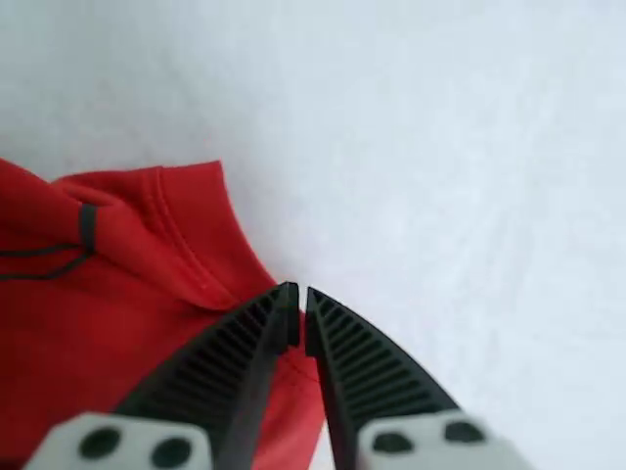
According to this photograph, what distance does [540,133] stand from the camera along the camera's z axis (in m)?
0.155

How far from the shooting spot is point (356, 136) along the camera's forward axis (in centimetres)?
15.2

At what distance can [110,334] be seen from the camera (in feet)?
0.454

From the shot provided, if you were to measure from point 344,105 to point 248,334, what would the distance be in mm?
84

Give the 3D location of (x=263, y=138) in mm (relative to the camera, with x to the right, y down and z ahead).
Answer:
(-21, -33, 151)

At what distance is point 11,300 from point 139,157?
59mm

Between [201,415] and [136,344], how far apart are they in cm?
6.8

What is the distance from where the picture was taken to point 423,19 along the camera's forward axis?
144 millimetres

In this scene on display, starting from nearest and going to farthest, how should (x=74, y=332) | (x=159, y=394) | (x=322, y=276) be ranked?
(x=159, y=394) → (x=74, y=332) → (x=322, y=276)

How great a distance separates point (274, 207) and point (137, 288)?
0.052m

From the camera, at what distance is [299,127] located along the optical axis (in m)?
0.151

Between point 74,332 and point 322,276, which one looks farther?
point 322,276

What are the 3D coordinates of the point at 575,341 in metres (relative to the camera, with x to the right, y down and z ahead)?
(0.099, 0.042, 0.174)

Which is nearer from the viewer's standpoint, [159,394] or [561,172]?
[159,394]

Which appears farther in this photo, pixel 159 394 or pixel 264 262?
pixel 264 262

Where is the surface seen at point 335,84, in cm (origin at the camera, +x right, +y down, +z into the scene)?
(0.4, -5.0, 14.8)

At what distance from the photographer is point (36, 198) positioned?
0.128 meters

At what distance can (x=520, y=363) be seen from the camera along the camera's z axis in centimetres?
17.5

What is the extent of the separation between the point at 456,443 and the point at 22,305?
0.426ft

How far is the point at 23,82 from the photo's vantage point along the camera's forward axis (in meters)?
0.144

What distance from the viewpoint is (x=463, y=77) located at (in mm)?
149

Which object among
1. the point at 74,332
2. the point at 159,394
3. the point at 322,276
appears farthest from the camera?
the point at 322,276

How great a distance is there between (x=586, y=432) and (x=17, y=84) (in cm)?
25.0
